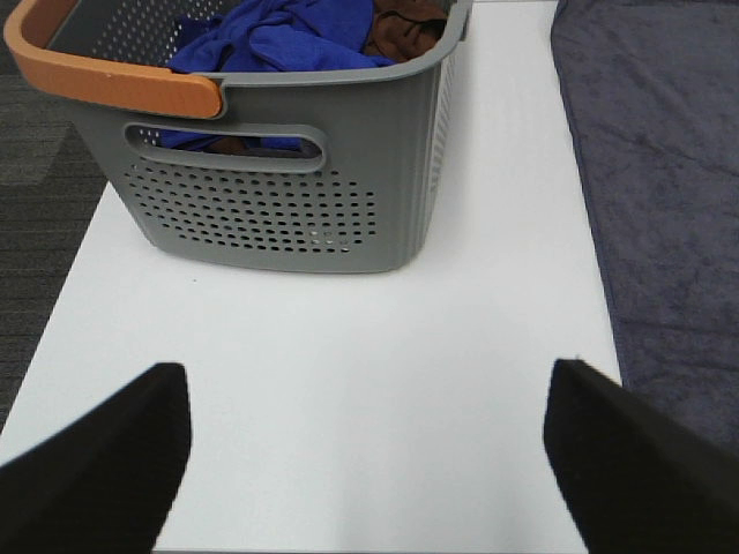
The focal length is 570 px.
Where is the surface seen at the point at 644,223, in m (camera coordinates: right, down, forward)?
(0.223, -0.023, 0.461)

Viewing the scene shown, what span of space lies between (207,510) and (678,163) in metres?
0.461

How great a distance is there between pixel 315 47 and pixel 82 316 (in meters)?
0.289

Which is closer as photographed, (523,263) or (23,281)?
(523,263)

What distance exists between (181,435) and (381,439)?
0.267 m

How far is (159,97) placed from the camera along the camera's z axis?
301 mm

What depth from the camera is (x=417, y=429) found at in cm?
36.7

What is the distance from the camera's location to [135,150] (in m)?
0.346

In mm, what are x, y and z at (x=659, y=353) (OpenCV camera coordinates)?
(199, 69, 391)

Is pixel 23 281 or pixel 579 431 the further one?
pixel 23 281

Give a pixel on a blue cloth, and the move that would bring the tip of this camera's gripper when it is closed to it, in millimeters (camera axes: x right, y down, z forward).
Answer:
(278, 35), offset (-77, -220, 378)

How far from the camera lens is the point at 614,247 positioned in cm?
44.8

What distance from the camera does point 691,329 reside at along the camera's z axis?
0.401 metres

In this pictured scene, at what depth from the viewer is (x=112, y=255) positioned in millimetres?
468

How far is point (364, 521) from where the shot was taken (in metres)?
0.336

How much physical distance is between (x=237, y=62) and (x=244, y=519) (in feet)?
1.195

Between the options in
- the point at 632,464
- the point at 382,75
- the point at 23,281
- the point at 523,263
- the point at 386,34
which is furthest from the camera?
the point at 23,281

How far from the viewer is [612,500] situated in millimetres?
95
